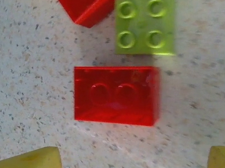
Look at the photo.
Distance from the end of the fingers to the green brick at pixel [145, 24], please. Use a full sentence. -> The green brick at pixel [145, 24] sits 6.7 centimetres from the gripper's fingertips.
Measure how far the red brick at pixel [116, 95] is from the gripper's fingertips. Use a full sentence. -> Measured at the fingertips, my distance to the red brick at pixel [116, 95] is 3.9 centimetres.
